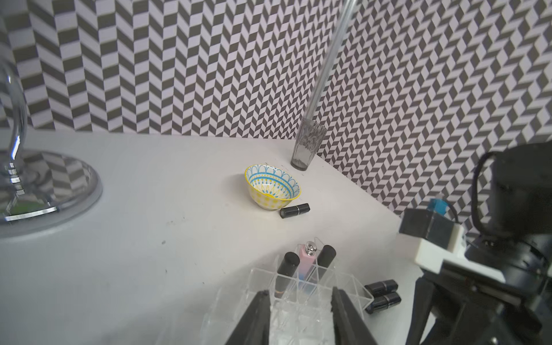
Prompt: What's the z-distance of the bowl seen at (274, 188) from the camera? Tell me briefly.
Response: Somewhere near 45.0 cm.

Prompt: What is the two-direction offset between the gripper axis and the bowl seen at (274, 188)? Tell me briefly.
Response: Shift 4.1 cm to the left and 12.2 cm down.

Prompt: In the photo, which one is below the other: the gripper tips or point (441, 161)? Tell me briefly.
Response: The gripper tips appear below point (441, 161) in the photo.

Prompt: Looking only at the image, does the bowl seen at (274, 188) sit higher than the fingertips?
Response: Yes.

